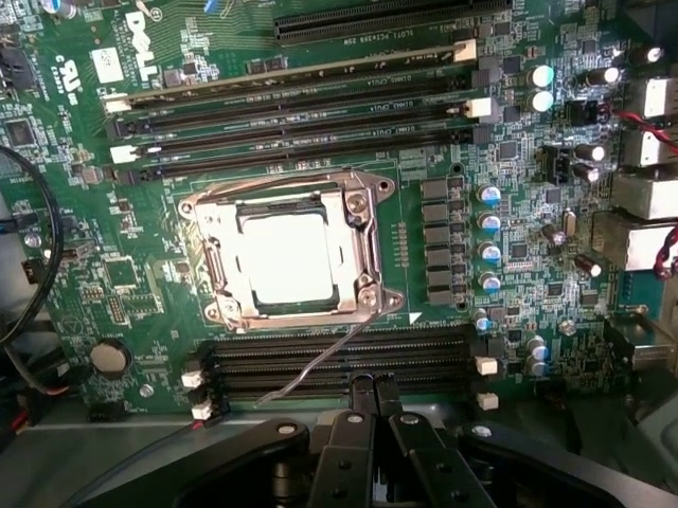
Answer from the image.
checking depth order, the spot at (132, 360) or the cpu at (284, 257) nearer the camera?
Going with the cpu at (284, 257).

